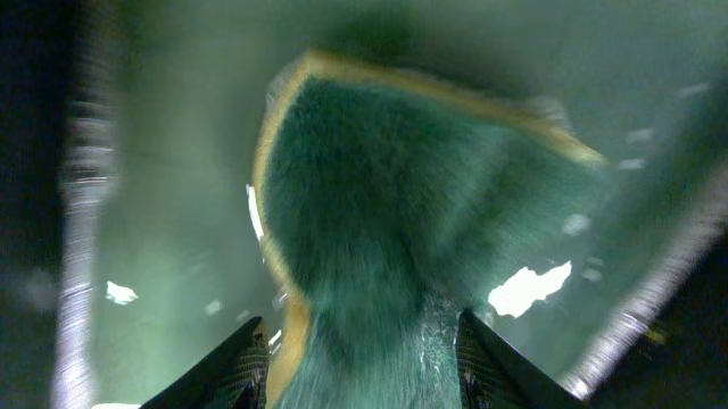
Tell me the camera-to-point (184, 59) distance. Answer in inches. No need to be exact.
About 4 inches.
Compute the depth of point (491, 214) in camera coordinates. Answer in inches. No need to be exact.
About 4 inches.
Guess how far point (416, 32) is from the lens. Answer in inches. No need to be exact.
About 4 inches.
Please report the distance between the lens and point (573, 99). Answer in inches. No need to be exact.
About 4 inches.
